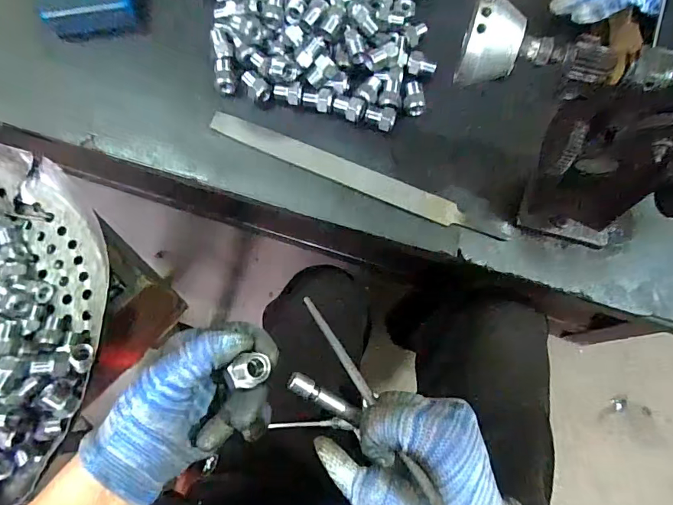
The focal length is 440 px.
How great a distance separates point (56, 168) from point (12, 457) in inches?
10.70

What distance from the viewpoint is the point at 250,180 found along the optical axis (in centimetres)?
42.2

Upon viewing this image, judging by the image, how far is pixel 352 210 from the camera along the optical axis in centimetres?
41.6

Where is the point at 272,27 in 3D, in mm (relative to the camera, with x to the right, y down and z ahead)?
(-64, -225, 436)

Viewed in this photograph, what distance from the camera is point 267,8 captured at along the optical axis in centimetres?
43.3

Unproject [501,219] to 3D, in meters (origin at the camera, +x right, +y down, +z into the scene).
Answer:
(0.156, -0.031, 0.411)

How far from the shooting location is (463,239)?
0.404 metres

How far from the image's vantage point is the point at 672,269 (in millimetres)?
402

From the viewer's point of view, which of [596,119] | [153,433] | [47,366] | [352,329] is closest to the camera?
[153,433]

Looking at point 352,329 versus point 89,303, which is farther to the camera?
point 352,329

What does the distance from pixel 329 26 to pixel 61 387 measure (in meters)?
0.409

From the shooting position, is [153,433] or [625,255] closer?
[153,433]

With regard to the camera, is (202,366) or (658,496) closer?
(202,366)

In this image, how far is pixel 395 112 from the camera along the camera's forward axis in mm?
418

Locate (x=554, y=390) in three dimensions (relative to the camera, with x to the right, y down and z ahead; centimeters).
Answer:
(48.5, 30.8, 97.1)

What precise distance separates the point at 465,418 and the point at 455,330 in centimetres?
58.4

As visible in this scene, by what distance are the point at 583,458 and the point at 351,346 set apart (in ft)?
2.279

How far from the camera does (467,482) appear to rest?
0.224 meters

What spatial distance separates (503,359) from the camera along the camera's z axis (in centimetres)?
50.8

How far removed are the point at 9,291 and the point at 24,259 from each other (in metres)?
0.047

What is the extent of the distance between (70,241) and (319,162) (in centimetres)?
27.3

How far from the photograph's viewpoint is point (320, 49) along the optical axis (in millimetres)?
416

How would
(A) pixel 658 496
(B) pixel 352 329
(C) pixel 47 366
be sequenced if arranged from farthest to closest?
(A) pixel 658 496 > (B) pixel 352 329 > (C) pixel 47 366
